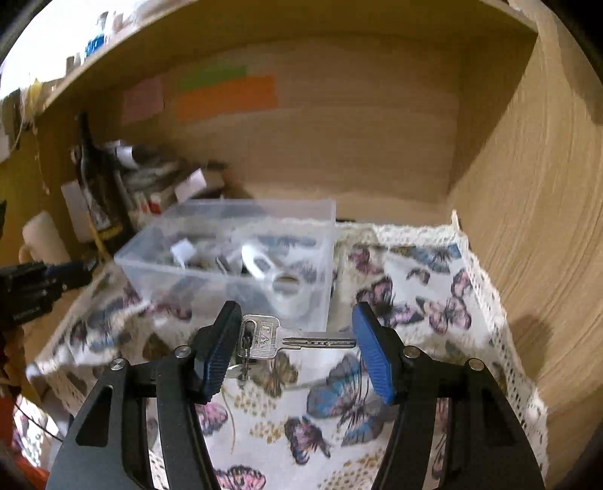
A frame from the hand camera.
Q: If I'm looking through this camera, how far away is the point at x=327, y=381 (inches)?
A: Approx. 7.2 inches
Q: How far do you reckon the point at x=169, y=138 is from the point at x=327, y=381 (inches)?
A: Approx. 19.9 inches
Q: Which one is farther, camera-wise: the point at x=169, y=138 or the point at x=289, y=280?
A: The point at x=169, y=138
Q: What's the z-distance of the point at x=230, y=74 from the camera (inches)?
A: Approx. 12.2 inches
Q: Give me the depth of the point at x=459, y=290. Use inches.
A: Approx. 9.9 inches
Q: How distant is the point at x=230, y=74 from the point at x=485, y=277 (inches)?
A: Approx. 19.7 inches
Q: Which has the larger depth value, the point at x=485, y=277 or the point at x=260, y=164?
A: The point at x=260, y=164
